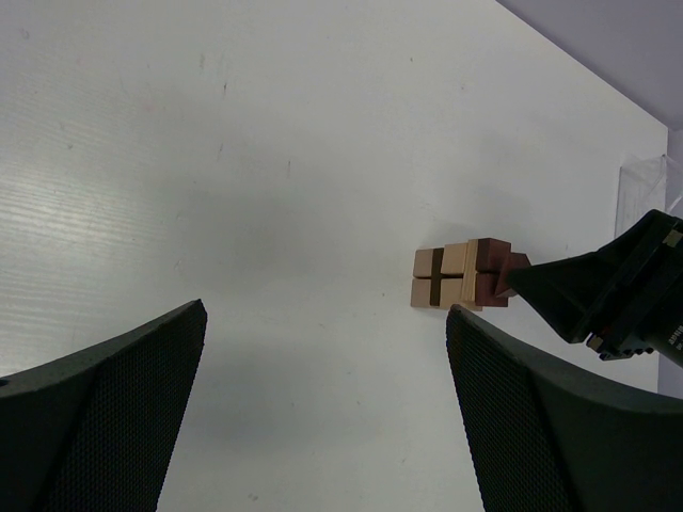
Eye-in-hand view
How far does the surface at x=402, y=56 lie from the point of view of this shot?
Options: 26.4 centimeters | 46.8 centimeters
46.8 centimeters
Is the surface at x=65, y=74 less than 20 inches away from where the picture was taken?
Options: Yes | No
Yes
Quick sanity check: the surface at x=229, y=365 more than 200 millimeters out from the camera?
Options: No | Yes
Yes
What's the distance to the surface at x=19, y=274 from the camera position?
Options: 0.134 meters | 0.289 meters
0.289 meters
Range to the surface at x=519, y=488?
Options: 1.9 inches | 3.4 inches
3.4 inches
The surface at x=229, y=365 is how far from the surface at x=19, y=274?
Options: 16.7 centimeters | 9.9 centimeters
16.7 centimeters
